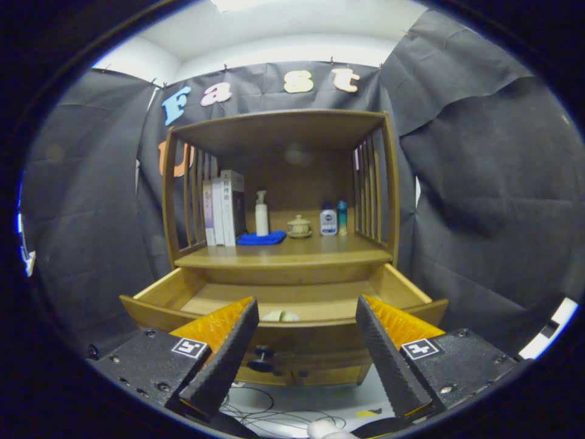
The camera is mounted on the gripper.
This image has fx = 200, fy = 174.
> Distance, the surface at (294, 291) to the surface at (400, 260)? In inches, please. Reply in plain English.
I'd say 31.9 inches.
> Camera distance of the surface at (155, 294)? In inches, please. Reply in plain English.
The surface at (155, 294) sits about 12.2 inches away.
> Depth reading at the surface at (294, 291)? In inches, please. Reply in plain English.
Estimated at 20.1 inches.
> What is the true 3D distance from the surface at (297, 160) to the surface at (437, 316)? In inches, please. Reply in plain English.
It's about 28.2 inches.
